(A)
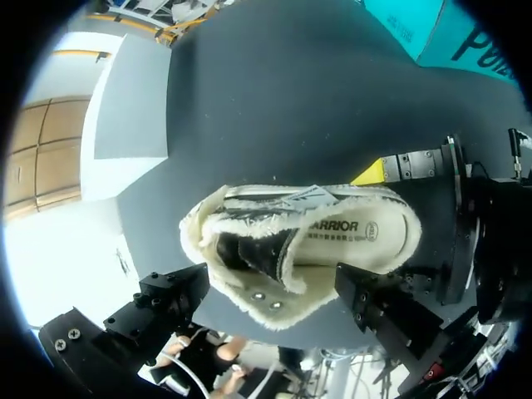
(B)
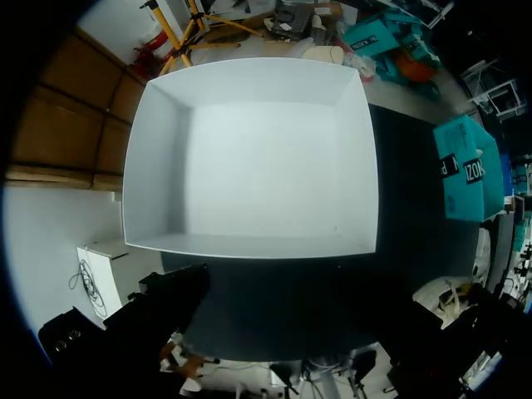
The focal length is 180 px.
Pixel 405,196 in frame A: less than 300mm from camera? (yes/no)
yes
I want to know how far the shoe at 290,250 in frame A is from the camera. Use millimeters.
Roughly 118mm.
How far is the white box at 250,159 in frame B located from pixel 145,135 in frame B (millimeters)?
Best guess: 215mm.
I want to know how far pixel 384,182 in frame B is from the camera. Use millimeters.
Depth: 344mm.
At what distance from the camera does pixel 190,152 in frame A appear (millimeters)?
The depth is 240mm.
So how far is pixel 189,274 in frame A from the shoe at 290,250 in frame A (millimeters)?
Estimated: 67mm.
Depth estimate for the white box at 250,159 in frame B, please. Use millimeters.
342mm from the camera.
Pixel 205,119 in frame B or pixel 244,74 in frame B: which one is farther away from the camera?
Pixel 205,119 in frame B sits farther back.
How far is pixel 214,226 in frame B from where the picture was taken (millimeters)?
Depth: 343mm.
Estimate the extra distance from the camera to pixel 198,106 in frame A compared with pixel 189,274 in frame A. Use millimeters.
It's 137mm farther away.
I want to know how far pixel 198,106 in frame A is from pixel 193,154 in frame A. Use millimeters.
Approximately 76mm.
